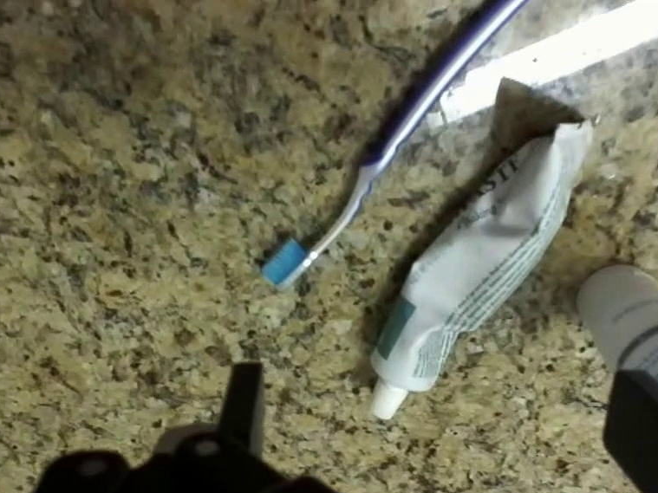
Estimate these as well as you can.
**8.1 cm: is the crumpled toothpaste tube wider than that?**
No.

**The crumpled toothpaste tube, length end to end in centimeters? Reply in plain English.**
Roughly 14.7 cm.

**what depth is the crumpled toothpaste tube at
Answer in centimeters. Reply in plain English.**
It's roughly 28.1 cm from the lens.

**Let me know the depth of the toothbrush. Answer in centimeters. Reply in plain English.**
I'd estimate 26.9 cm.

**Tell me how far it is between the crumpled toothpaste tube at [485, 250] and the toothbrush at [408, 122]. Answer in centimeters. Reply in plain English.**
Estimated: 6.5 cm.

